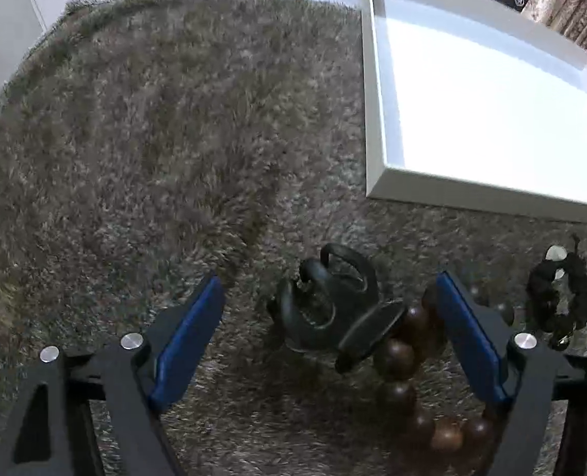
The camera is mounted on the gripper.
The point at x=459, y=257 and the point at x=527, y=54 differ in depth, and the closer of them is the point at x=459, y=257.
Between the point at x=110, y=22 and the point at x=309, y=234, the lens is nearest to the point at x=309, y=234.
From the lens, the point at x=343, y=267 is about 13.5 centimetres away.
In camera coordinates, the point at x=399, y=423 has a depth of 13.0 centimetres.
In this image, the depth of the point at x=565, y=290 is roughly 15.9 centimetres.
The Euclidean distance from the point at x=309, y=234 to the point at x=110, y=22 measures 27.4 centimetres.
